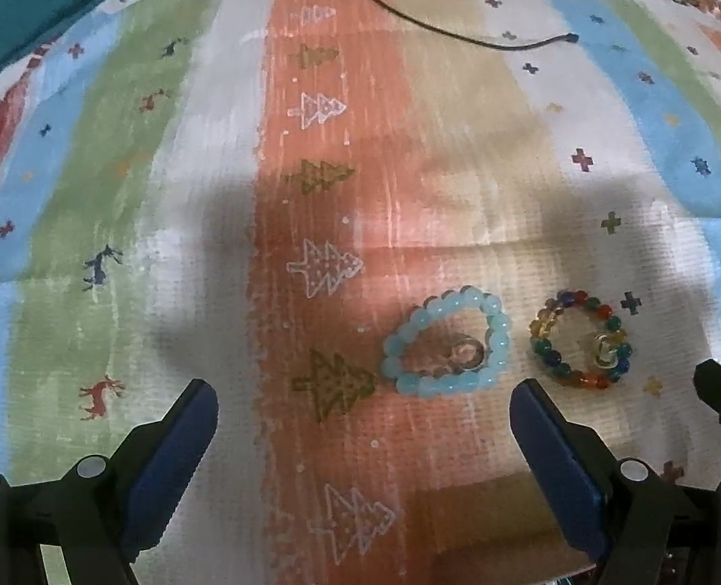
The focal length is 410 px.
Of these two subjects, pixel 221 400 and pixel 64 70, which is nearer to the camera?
pixel 221 400

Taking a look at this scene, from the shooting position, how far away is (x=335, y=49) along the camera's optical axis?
0.305 m

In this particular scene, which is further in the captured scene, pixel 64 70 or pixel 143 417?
pixel 64 70

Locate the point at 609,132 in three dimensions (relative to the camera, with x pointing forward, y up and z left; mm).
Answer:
(273, 128, -203)

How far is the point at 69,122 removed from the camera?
0.287m

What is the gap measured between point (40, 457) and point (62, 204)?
18.3 centimetres

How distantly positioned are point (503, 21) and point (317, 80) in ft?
0.699

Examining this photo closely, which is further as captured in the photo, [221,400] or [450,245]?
[450,245]

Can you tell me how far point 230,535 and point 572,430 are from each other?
0.163 meters

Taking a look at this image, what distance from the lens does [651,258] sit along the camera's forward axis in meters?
0.229

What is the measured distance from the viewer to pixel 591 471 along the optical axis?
2.81 inches

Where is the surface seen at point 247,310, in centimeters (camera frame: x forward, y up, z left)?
(21.6, -1.0, 6.1)

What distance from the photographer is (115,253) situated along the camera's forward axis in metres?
0.226

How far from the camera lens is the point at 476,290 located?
22.7 cm

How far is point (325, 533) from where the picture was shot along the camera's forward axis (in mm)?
168

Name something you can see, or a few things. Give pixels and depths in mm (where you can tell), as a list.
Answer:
- striped cloth [154,208]: 239 mm
- blue bracelet [446,348]

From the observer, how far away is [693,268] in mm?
224
